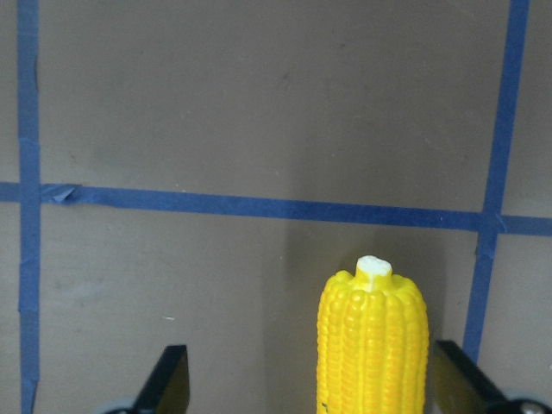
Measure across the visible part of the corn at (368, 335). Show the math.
Real size: about 4.8 cm
Endpoints: (318, 335), (428, 335)
Size in the image = 428 - 318 = 110 px
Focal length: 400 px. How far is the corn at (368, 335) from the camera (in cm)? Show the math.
Distance = focal length * real size / size in the image = 400 * 4.8 / 110 = 17.5 cm
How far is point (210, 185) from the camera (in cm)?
20.1
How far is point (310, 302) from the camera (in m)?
0.212
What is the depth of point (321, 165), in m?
0.202
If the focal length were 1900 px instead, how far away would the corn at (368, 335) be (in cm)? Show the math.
Distance = focal length * real size / size in the image = 1900 * 4.8 / 110 = 82.9 cm
